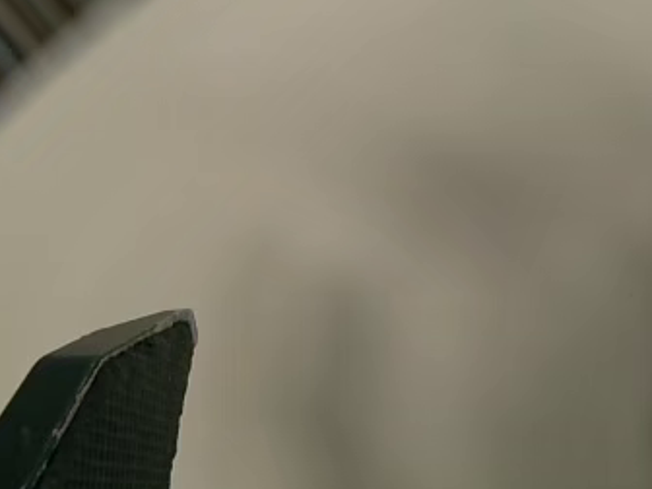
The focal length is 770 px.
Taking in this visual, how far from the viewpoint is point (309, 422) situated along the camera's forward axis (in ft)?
0.460

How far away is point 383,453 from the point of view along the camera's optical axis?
136 millimetres

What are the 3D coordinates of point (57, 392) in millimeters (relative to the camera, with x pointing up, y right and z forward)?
(-14, -25, 72)

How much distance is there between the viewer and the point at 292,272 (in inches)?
6.37

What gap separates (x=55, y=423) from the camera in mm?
68

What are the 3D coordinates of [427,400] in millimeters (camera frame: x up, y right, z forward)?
(-29, 19, 141)

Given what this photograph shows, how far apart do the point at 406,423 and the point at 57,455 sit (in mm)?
83

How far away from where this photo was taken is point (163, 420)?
9.2 centimetres

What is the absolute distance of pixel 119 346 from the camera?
0.082 m

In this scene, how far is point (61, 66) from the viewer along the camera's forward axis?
0.223 metres

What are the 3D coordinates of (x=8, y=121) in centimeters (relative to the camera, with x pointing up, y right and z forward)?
(3.3, -8.5, 21.5)

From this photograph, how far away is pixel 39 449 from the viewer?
66 millimetres

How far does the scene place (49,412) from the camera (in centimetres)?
7.0
